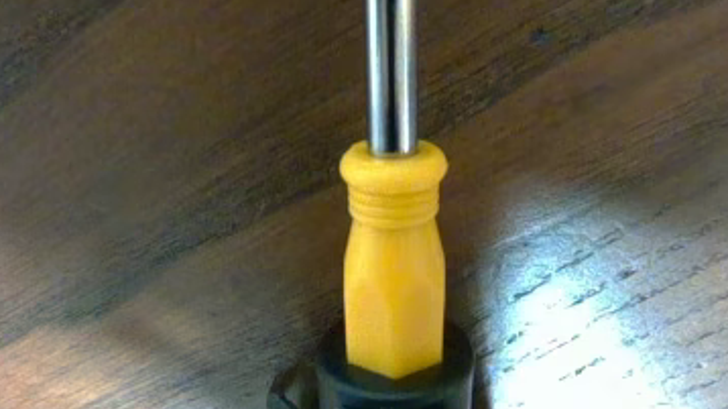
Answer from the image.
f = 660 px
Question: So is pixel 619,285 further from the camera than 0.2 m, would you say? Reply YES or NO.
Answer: NO

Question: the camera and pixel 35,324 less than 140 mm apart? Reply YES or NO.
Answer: YES

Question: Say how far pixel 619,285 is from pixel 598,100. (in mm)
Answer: My estimate is 24 mm.

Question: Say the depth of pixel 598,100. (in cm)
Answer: Looks like 7.1 cm.

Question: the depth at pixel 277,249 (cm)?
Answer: Roughly 8.1 cm.

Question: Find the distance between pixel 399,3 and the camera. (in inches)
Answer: Approximately 2.5 in.

